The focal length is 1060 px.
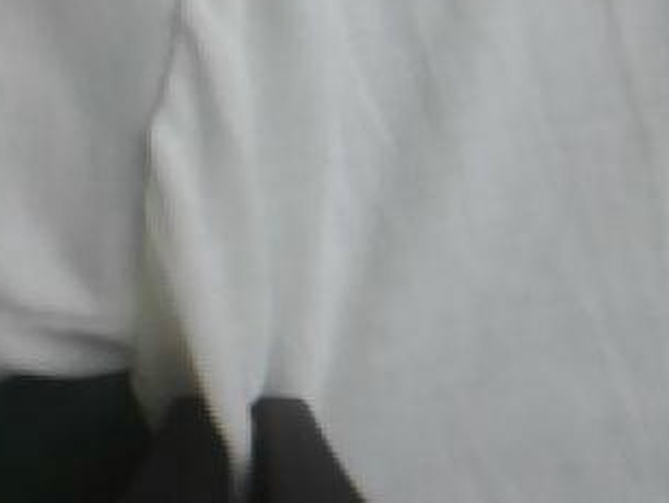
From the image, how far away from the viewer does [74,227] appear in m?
0.118

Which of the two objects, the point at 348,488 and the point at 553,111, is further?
the point at 553,111

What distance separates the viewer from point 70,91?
0.118 metres

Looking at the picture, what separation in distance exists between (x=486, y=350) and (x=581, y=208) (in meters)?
0.022

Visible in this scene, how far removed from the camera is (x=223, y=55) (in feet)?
0.401

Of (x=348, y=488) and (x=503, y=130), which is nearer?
(x=348, y=488)

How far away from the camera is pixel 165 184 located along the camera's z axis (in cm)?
12.0

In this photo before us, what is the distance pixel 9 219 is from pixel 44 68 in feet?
0.058

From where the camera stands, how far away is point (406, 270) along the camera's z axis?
0.130 m

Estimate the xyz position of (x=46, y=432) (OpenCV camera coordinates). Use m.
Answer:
(-0.032, 0.020, 0.119)

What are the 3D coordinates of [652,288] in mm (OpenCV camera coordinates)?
(40, 4, 141)

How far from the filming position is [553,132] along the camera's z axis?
137 mm

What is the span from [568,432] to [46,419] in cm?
6.4

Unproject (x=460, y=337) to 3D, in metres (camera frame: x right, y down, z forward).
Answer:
(0.015, 0.010, 0.133)

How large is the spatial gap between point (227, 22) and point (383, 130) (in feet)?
0.076

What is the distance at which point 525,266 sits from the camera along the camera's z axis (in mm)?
136

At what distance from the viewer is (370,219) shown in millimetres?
129

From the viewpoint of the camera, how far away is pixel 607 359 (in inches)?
5.46

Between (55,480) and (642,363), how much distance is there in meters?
0.074

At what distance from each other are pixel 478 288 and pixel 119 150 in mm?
47
